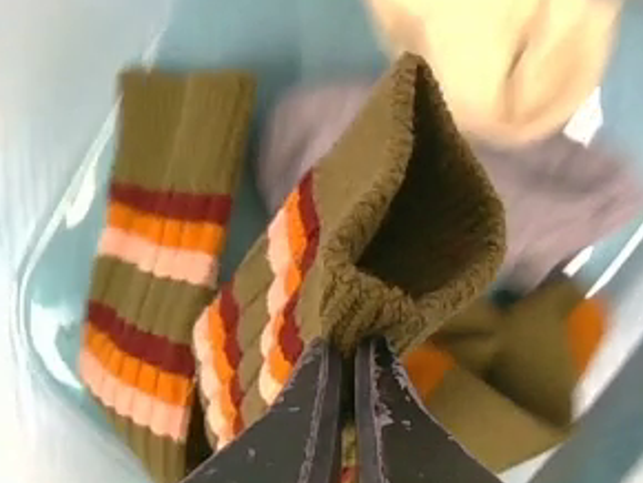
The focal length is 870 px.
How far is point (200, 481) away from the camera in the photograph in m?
0.09

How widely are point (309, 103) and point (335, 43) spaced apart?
2.8cm

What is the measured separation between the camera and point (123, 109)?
317mm

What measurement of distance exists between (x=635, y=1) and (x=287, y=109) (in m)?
0.12

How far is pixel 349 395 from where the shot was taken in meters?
0.12

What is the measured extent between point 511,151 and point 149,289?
5.01 inches

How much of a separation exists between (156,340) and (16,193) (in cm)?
9.6

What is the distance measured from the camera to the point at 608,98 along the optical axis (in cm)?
29.4

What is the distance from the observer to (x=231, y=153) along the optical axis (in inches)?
11.26

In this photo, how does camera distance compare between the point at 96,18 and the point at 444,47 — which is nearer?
the point at 444,47

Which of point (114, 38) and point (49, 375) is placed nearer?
point (114, 38)

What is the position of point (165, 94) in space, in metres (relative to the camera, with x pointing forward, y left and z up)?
(0.304, 0.054, 0.051)

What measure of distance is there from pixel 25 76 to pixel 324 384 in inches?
10.03

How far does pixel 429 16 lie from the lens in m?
0.27

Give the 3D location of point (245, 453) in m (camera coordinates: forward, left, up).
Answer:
(0.093, 0.008, -0.022)

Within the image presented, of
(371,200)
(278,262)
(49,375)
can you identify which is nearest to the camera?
(371,200)

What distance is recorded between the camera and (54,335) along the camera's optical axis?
0.35m

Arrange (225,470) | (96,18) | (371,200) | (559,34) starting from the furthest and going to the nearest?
1. (96,18)
2. (559,34)
3. (371,200)
4. (225,470)

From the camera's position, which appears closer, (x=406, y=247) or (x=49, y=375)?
(x=406, y=247)

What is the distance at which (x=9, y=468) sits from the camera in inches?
14.31

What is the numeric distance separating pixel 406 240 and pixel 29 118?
218mm

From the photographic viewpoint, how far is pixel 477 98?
0.894ft

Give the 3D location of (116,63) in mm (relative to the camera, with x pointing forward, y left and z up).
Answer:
(323, 75, 66)
